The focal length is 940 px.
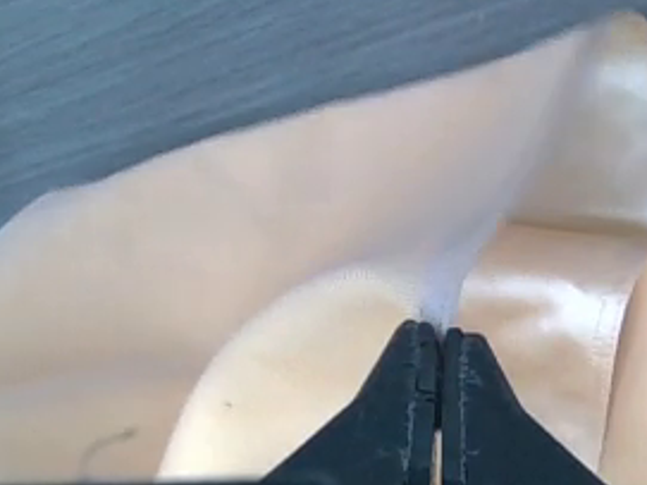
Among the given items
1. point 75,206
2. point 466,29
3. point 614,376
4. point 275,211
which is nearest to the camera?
point 614,376

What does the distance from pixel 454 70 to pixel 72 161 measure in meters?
0.177

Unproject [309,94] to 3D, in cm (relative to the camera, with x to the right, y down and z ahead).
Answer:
(-0.4, -5.4, 34.9)

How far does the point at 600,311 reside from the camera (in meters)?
0.259

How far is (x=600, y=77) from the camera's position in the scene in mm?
285

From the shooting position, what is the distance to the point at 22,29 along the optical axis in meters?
0.420

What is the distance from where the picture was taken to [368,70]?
0.335 metres

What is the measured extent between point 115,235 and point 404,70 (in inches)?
5.12

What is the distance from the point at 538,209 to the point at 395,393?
191 millimetres

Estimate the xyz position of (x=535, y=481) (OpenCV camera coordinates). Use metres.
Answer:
(0.019, 0.022, 0.082)

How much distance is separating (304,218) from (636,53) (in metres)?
0.127

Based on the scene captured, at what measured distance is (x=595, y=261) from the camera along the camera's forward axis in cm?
27.0

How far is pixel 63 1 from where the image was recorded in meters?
0.407

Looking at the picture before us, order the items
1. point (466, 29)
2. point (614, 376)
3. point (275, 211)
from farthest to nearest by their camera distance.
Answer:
point (275, 211)
point (466, 29)
point (614, 376)

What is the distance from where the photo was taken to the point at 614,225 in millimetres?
283

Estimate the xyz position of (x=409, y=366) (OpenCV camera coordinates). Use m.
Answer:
(0.011, 0.016, 0.122)

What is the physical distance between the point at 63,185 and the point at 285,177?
0.386 ft

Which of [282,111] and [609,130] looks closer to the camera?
[609,130]

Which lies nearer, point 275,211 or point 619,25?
point 619,25

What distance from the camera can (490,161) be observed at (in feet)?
0.985

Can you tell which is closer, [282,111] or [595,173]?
[595,173]

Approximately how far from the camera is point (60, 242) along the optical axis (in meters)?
0.386

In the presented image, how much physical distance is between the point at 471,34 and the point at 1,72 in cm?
22.0
